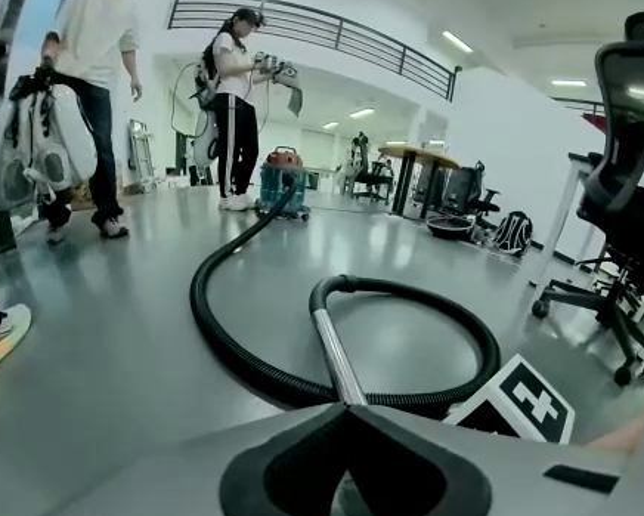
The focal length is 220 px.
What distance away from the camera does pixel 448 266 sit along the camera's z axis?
1.007 meters

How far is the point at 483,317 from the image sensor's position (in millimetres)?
576

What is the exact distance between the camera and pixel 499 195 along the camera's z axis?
12.049 feet

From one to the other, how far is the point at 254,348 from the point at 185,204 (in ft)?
6.696

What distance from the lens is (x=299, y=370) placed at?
0.351m

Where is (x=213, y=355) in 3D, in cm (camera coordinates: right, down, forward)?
(-20.3, 17.2, 36.8)

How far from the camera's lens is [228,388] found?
1.010 feet

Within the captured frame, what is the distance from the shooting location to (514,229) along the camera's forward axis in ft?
5.619

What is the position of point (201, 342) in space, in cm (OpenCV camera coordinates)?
(-24.0, 15.7, 39.5)

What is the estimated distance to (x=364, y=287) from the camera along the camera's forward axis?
605 mm

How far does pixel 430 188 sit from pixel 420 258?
1993mm

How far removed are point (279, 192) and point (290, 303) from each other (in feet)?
3.489

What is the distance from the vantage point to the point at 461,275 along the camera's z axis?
0.919m

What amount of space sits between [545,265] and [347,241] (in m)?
1.148

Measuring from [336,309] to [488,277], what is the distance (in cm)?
91.3

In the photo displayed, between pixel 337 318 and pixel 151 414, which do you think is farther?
pixel 337 318

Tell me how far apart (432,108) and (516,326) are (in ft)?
19.591

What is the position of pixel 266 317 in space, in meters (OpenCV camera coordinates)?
(-0.127, 0.131, 0.489)

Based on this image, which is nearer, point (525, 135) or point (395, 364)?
point (395, 364)

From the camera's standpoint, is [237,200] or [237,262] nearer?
[237,262]

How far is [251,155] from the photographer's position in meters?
1.680

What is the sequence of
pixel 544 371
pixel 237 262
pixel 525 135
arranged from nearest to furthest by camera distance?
pixel 544 371, pixel 237 262, pixel 525 135

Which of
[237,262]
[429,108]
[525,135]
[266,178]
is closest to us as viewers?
[237,262]
